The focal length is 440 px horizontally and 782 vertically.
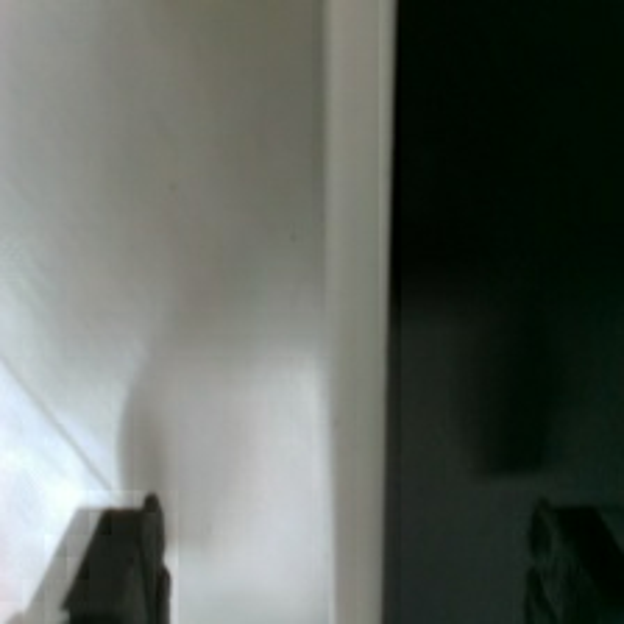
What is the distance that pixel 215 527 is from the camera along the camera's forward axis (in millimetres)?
100

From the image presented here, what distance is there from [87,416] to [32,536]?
0.075 ft

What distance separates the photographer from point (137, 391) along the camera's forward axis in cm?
9.2

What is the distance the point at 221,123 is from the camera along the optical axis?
8.1cm

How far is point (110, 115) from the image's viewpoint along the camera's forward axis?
8.0 centimetres

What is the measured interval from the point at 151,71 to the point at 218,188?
0.053 feet

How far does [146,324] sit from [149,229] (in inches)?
0.45

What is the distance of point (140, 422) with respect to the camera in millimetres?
94

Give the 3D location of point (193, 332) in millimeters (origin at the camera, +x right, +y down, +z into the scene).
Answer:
(-25, 3, 90)

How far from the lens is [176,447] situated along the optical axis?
0.095 meters

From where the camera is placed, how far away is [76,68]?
0.078m

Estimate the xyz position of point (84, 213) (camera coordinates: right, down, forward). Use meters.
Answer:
(-0.044, -0.010, 0.084)

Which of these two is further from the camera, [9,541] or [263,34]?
[9,541]

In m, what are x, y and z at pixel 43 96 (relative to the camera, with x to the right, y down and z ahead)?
(-0.049, -0.021, 0.079)

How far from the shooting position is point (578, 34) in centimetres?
8.1

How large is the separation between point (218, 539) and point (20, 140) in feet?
0.197

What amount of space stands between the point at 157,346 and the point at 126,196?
0.018m

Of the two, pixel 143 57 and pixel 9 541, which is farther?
pixel 9 541

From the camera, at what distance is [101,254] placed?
0.086 m

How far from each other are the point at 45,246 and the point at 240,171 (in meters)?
0.039
